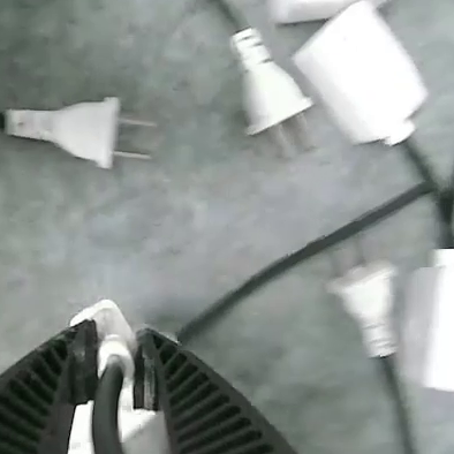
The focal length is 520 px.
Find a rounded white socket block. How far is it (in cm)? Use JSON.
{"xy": [360, 68], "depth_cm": 20.6}
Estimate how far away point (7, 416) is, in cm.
9.4
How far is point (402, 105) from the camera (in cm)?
21.2
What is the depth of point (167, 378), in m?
0.114
